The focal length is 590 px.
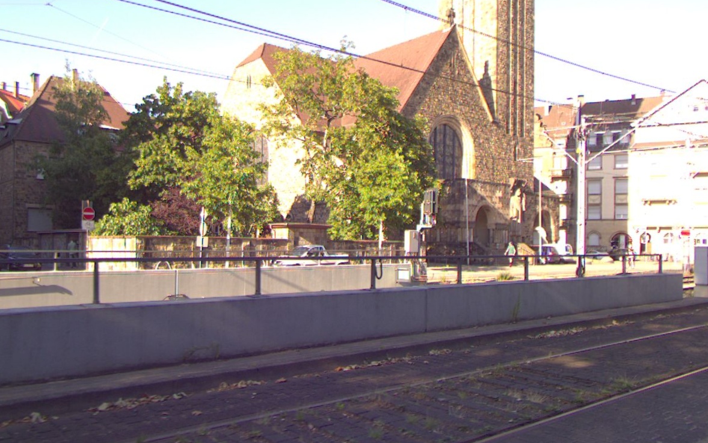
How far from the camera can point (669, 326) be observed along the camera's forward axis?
408 inches

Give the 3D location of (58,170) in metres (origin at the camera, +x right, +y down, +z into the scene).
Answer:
(-21.28, -3.57, 40.45)

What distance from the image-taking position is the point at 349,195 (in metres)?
38.9

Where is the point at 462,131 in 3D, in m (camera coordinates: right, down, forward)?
(9.96, -8.07, 57.63)

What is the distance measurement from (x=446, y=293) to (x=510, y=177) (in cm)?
5562

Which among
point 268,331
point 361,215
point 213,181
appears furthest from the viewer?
point 361,215

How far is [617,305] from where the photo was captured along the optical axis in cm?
1243

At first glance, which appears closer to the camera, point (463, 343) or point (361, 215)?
point (463, 343)

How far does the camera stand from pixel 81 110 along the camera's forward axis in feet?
144

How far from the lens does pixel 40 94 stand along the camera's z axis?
162ft

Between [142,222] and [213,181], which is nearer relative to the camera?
[213,181]

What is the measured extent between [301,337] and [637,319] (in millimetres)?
6749

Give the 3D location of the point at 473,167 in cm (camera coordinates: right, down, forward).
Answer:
(1105, -491, 5824)

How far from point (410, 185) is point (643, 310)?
21.2 metres

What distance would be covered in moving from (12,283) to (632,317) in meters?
12.3

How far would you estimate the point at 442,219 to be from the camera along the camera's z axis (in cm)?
5170

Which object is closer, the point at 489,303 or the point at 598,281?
the point at 489,303

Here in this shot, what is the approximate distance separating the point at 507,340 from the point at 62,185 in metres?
40.4

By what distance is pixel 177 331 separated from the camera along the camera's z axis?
610 centimetres

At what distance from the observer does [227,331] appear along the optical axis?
6580 mm

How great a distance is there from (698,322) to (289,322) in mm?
7617

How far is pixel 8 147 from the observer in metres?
44.7

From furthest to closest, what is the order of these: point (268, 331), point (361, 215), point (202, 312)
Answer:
1. point (361, 215)
2. point (268, 331)
3. point (202, 312)
